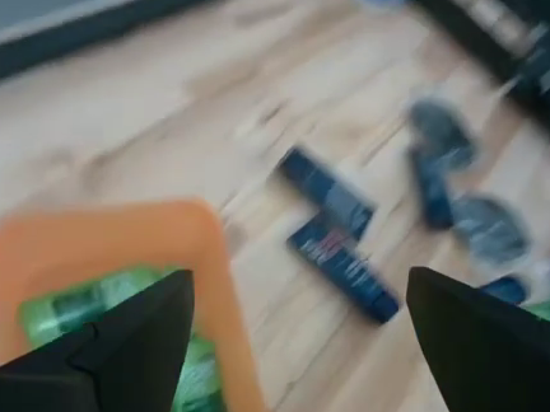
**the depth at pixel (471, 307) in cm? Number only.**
8

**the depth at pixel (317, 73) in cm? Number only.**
47

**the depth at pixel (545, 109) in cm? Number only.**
58

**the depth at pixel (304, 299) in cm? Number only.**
34

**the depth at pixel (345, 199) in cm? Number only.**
38

